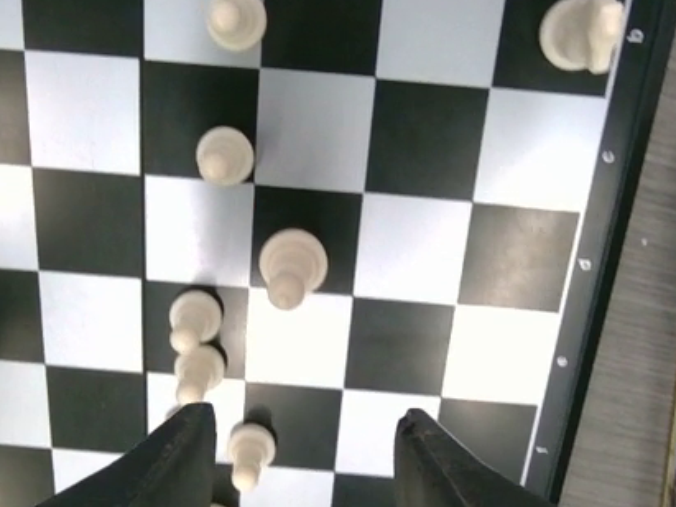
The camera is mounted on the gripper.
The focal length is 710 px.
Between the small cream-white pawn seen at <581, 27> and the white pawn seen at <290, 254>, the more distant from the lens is the white pawn.
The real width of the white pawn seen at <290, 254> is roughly 2.0 centimetres.
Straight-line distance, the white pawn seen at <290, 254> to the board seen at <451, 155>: 5.3 centimetres.
